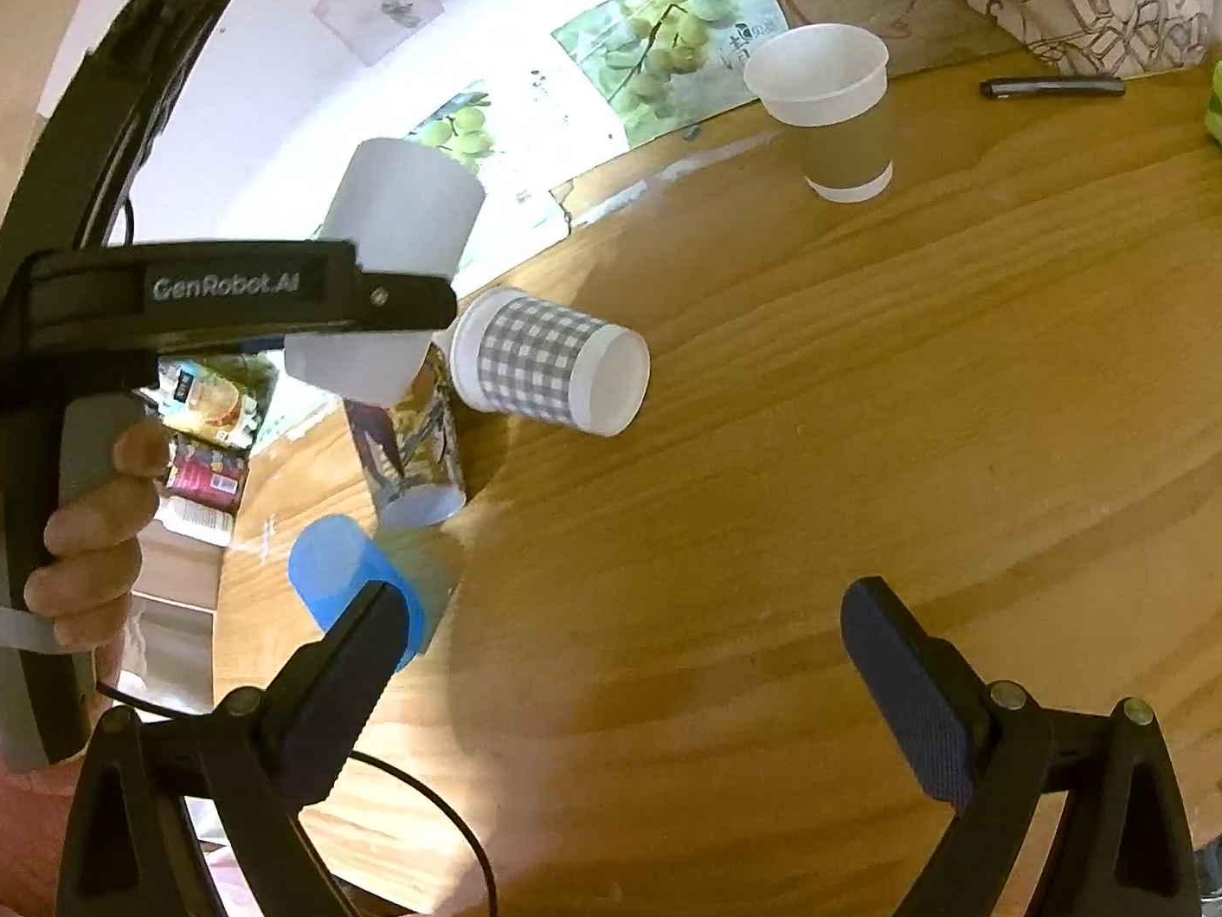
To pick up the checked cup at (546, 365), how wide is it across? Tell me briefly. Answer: Edge to edge, the checked cup at (546, 365) spans 5.8 centimetres.
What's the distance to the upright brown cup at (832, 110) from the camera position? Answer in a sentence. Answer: In camera coordinates, the upright brown cup at (832, 110) has a depth of 19.5 centimetres.
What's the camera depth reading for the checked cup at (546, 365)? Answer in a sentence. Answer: Judging by eye, the checked cup at (546, 365) is 24.3 centimetres from the camera.
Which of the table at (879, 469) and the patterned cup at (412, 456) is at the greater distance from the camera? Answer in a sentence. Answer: From the camera's viewpoint, the farther of the table at (879, 469) and the patterned cup at (412, 456) is the patterned cup.
